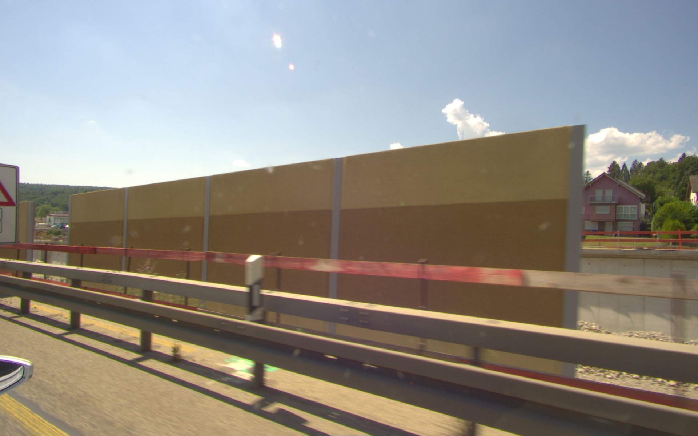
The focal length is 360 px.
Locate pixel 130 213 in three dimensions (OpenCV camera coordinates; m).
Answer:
(-8.51, -0.40, 13.89)

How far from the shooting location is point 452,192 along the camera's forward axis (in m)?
7.29

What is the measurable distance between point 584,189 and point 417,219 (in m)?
3.04

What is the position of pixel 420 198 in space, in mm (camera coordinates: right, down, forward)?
(1515, -538, 7660)

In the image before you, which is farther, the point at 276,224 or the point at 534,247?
the point at 276,224

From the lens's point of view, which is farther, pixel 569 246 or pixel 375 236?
pixel 375 236

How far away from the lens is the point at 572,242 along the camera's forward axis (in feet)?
20.3

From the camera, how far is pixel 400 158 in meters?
7.92

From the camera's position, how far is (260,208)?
10.2m

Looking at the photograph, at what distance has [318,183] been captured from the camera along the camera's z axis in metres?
9.08

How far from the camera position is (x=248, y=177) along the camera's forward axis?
34.3 ft

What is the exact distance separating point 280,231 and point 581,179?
6949 millimetres

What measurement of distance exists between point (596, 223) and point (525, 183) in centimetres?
6871

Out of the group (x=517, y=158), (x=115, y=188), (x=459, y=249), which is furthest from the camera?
(x=115, y=188)

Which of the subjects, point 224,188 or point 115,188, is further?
point 115,188

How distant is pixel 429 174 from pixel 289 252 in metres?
4.20

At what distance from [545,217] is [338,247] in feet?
14.8

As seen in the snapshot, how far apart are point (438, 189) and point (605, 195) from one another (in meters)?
69.0

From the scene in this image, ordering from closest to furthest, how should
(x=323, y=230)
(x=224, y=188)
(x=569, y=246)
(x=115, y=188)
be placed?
(x=569, y=246) < (x=323, y=230) < (x=224, y=188) < (x=115, y=188)

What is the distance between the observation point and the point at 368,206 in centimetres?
833

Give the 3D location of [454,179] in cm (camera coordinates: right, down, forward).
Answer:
(215, -88, 726)

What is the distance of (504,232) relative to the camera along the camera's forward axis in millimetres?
6734

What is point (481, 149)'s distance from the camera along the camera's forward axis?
22.9 ft
